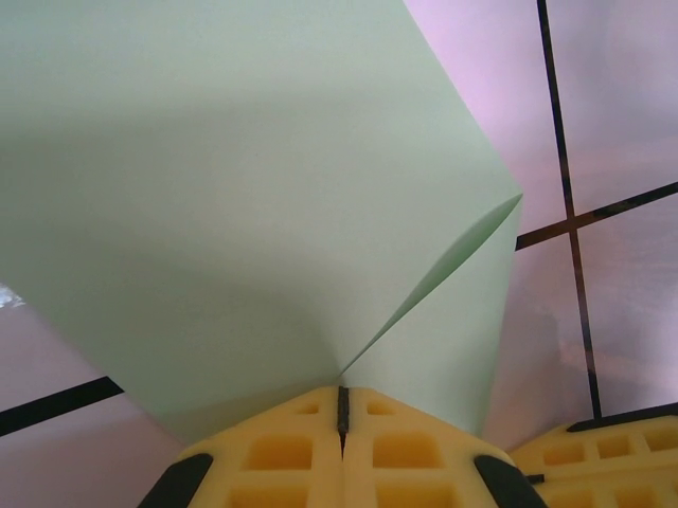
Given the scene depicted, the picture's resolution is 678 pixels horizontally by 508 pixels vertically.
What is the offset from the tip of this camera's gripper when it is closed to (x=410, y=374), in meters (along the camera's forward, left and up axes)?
(0.010, -0.017, 0.005)

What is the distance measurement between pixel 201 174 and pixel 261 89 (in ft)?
0.07

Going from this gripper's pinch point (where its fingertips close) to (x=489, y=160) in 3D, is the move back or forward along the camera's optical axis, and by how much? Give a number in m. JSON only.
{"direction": "forward", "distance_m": 0.021}

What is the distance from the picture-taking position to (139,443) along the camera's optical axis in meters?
0.08

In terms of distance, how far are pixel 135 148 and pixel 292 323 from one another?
0.05 meters

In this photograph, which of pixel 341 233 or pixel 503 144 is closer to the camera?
pixel 341 233

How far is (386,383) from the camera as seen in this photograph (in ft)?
0.33

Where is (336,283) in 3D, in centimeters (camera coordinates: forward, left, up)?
(9.4, 0.0, -0.6)

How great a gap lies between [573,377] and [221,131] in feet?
0.42

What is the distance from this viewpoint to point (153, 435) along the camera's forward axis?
7.9cm

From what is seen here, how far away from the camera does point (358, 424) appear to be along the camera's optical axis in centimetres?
7.2

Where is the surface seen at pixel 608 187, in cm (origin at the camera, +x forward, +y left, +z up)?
(13.9, -9.1, 2.3)

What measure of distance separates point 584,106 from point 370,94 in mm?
80

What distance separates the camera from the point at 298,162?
8.9 cm

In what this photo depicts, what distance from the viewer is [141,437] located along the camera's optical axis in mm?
78

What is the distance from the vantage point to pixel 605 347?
0.462 ft

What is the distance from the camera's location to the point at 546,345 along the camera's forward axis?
0.418ft

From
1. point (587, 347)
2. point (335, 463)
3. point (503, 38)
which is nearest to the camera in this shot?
point (335, 463)

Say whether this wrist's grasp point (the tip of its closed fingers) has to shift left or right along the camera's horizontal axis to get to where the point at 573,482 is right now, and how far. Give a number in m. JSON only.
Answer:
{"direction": "right", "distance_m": 0.054}

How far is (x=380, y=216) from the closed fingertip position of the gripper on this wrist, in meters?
0.04

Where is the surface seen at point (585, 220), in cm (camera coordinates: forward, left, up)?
(13.4, -8.0, 1.2)

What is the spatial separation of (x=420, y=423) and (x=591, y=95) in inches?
4.77

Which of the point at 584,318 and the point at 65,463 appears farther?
the point at 584,318

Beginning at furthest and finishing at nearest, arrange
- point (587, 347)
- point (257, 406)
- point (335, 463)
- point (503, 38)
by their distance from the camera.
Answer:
point (587, 347) > point (503, 38) > point (257, 406) > point (335, 463)

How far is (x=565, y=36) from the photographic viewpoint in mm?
126

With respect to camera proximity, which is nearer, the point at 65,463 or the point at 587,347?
the point at 65,463

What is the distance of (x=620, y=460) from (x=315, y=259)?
87mm
